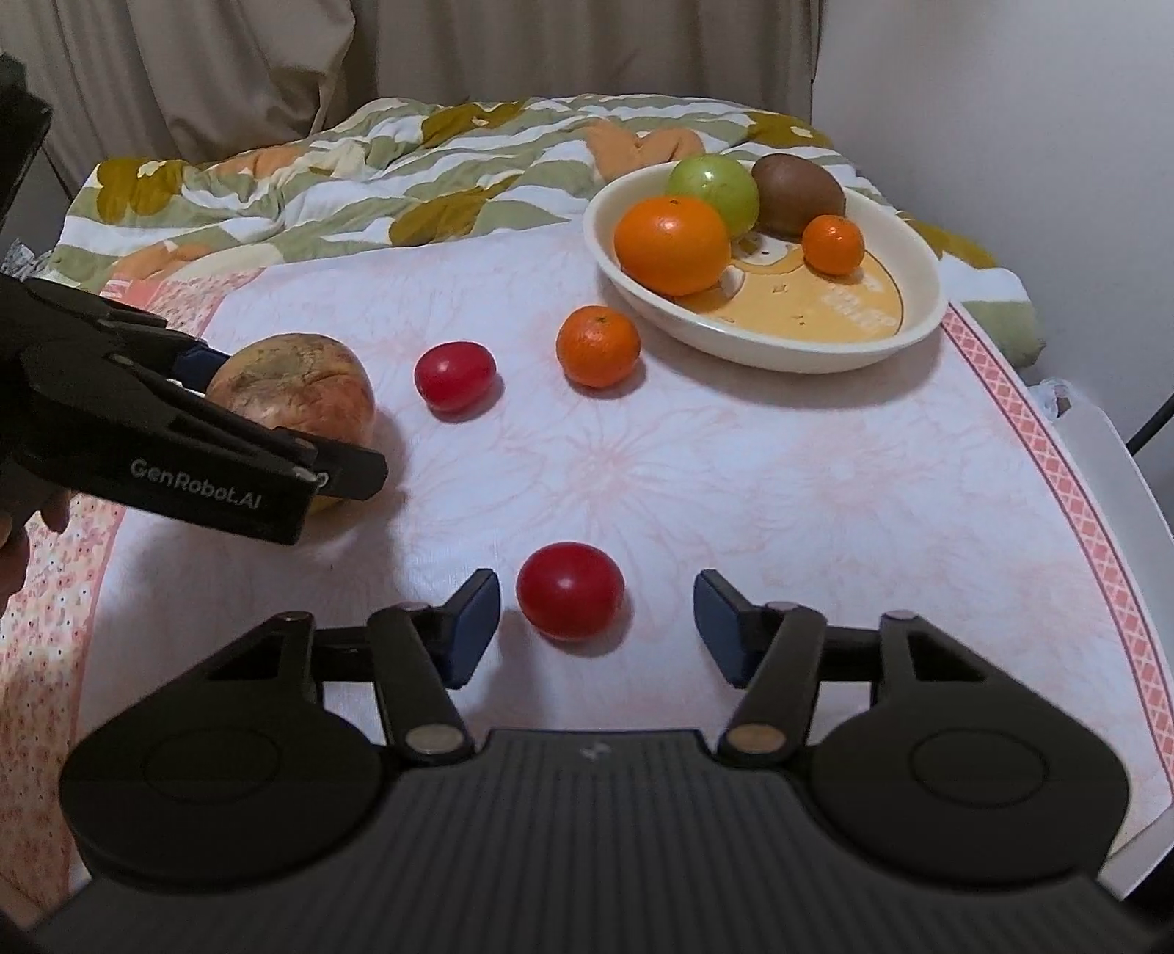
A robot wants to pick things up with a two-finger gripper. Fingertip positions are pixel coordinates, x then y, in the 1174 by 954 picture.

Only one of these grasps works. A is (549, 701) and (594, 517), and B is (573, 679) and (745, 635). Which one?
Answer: A

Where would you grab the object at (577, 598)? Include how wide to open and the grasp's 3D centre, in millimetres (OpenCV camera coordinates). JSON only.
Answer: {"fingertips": [[486, 616], [656, 586]], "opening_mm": 56, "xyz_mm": [-7, 49, 172]}

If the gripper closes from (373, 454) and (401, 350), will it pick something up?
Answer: No

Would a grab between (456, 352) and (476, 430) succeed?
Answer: Yes

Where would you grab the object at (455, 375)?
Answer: [[400, 397], [520, 373]]

